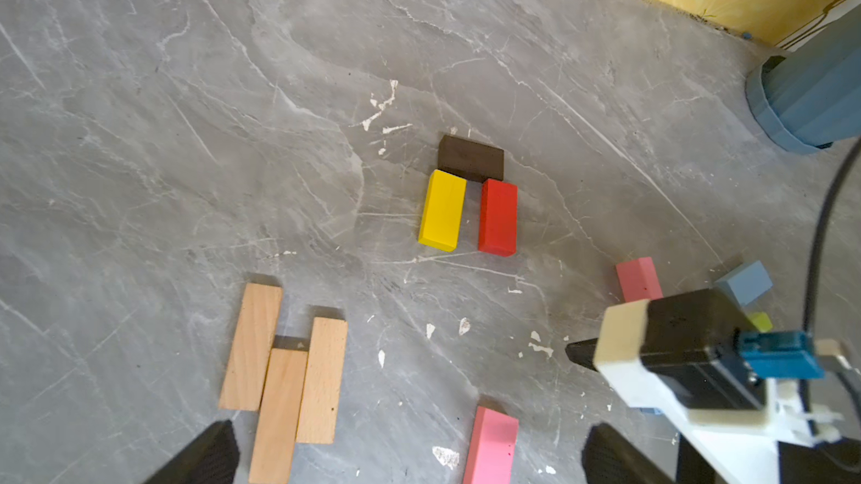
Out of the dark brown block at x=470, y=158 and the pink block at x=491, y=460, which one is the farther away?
The dark brown block is further away.
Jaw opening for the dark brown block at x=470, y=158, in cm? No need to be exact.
My estimate is 4 cm.
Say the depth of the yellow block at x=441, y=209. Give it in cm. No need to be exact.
The camera is 31 cm from the yellow block at x=441, y=209.
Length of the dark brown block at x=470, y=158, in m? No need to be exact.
Estimated 0.06 m.
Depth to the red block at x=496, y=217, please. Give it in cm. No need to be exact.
Close to 32 cm.
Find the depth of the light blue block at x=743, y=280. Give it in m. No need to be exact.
I'd say 0.38 m.
